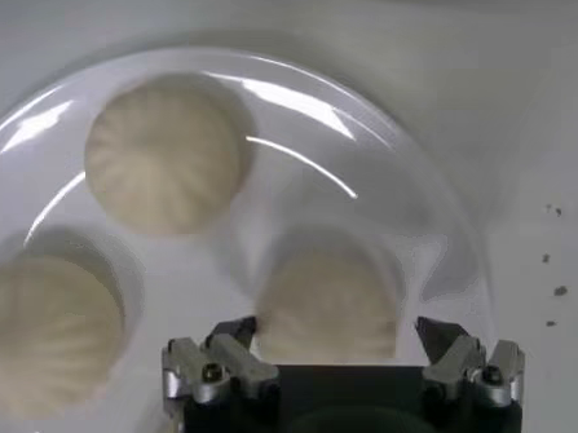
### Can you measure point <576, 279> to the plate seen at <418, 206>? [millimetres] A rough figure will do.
112 millimetres

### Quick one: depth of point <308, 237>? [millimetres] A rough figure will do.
249 millimetres

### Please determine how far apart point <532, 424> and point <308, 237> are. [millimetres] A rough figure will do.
178 millimetres

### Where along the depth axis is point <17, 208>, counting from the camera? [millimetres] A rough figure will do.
242 millimetres

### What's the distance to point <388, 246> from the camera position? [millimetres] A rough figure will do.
244 millimetres

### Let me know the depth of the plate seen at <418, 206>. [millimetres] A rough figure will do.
238 millimetres

